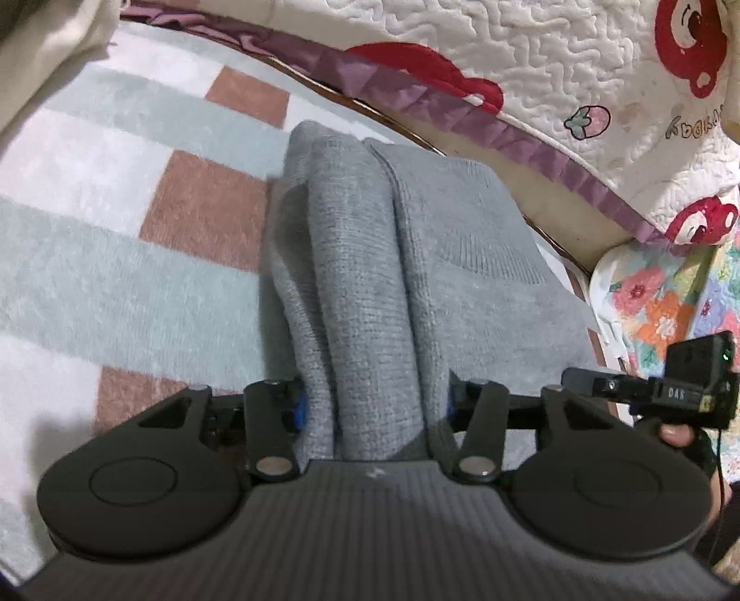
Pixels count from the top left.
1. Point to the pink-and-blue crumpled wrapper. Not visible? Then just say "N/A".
N/A
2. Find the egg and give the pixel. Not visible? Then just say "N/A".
N/A
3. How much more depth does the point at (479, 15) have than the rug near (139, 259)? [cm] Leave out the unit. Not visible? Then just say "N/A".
13.9
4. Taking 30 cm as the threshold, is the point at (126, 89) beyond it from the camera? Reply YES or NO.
NO
